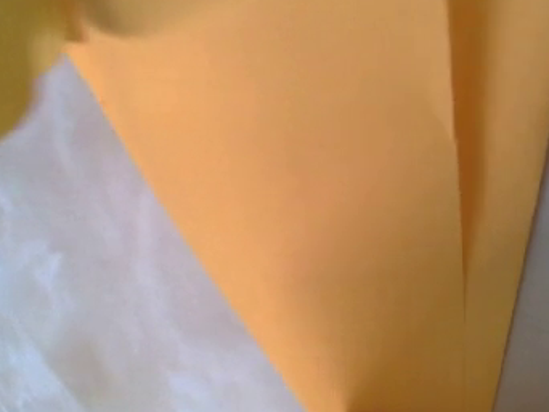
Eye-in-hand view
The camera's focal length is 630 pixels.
[request] If you measured straight from the spot at pixel (93, 85) to the spot at pixel (267, 290) with a ruler, what would you get in cm? Just the number.
[reply] 4
[request] Quick sanity check: the spot at pixel (93, 85) more than 4 cm out from the camera? (Y/N)
[reply] Y
[request] Give the depth of the spot at pixel (512, 305) relative to the camera. I need it in cm. Just the number.
[reply] 7
[request] Taking depth into account, what's the distance between the spot at pixel (53, 96) and the spot at pixel (509, 238) in cm? Just the number.
[reply] 9
